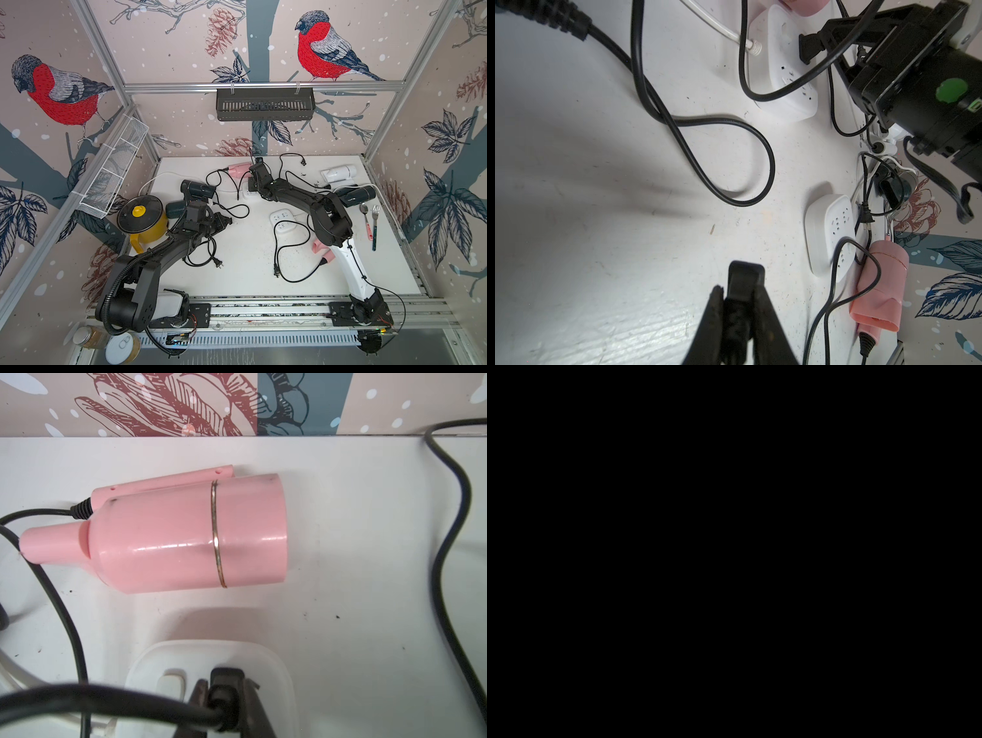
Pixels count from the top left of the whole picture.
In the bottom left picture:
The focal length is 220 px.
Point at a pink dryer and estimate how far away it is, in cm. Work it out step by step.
Position in the image: (184, 535)
Edge pixels: (20, 548), (286, 520)
Span in the image = √((286 - 20)² + (548 - 520)²) = 267 px
Physical span ≈ 15.5 cm
Depth = focal length × physical span / span in the image = 220 × 15.5 / 267 = 12.8 cm
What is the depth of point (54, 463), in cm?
25.7
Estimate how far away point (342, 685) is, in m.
0.139
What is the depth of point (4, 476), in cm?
25.9
